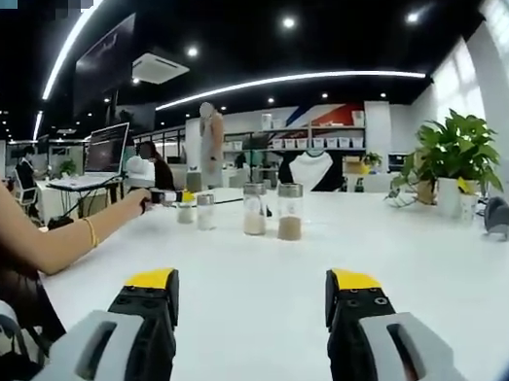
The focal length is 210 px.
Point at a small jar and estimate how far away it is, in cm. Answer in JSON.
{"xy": [289, 191], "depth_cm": 43.3}
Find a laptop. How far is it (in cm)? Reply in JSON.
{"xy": [108, 141], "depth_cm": 79.1}
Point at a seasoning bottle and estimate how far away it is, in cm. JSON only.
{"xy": [205, 201], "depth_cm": 51.0}
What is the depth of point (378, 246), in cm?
36.0
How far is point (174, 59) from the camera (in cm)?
272.2
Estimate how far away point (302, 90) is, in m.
5.04
